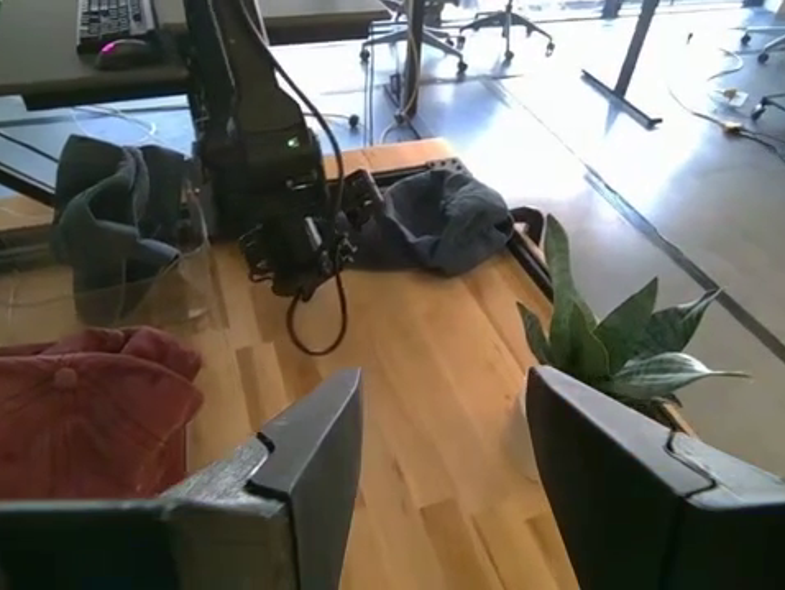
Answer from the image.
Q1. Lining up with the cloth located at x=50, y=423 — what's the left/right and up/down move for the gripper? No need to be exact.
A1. 28 cm to the left and 18 cm down

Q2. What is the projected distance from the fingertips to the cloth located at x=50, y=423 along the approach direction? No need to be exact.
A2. about 25 cm

